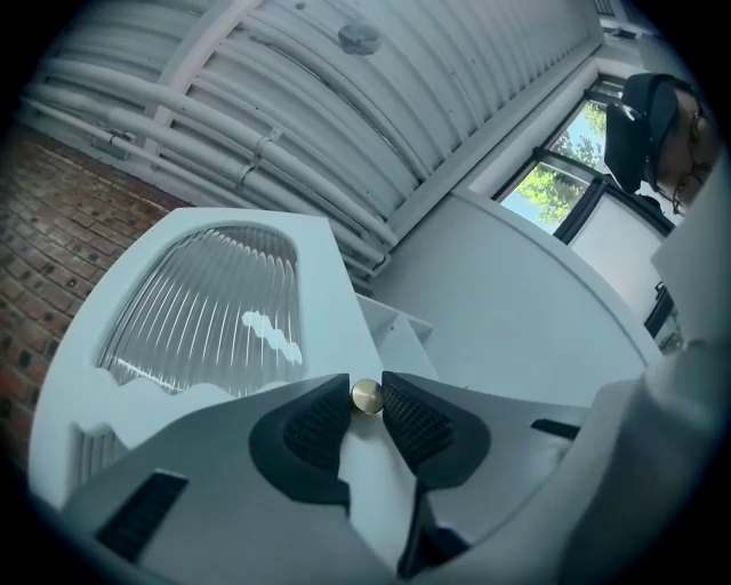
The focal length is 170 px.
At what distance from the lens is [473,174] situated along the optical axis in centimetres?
113.0

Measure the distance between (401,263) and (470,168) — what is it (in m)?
1.02

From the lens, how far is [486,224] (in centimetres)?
98.0

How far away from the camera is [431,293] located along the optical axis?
1.14 metres

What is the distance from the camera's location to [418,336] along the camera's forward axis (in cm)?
83.7

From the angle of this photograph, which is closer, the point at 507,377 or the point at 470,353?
the point at 507,377

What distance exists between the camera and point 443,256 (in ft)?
3.77

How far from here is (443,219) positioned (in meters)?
1.24

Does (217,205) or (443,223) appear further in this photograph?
(443,223)

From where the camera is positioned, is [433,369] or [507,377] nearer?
[433,369]

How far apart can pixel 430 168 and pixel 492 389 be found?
168.2cm

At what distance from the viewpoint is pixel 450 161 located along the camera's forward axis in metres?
1.19

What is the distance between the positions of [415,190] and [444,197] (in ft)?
0.91

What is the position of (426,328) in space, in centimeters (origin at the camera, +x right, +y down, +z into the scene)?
(29.7, 19.4, 81.3)

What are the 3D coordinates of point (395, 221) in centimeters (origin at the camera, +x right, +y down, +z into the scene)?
(25.8, -60.3, 144.8)

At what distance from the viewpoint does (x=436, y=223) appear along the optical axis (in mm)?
1277

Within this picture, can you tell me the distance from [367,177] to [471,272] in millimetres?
1046

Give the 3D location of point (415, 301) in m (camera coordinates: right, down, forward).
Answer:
(0.350, 0.084, 1.210)

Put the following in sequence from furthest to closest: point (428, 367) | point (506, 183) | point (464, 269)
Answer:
point (506, 183) → point (464, 269) → point (428, 367)

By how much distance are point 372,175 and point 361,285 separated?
924 millimetres

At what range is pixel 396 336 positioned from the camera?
24.84 inches

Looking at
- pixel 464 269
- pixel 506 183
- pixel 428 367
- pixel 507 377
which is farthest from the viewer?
pixel 506 183

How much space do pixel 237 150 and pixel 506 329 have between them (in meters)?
1.64
